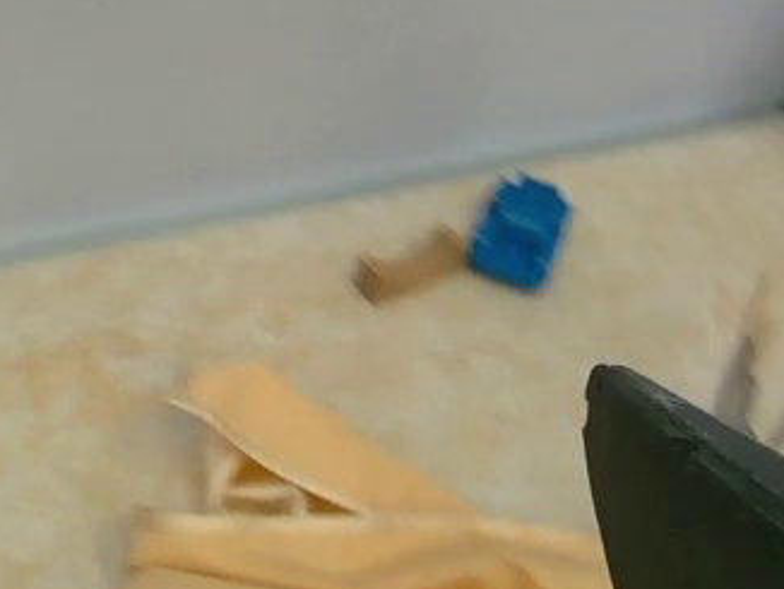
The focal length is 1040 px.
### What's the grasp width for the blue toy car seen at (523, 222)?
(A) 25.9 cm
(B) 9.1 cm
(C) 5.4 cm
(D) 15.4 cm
C

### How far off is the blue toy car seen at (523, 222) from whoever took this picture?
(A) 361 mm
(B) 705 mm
B

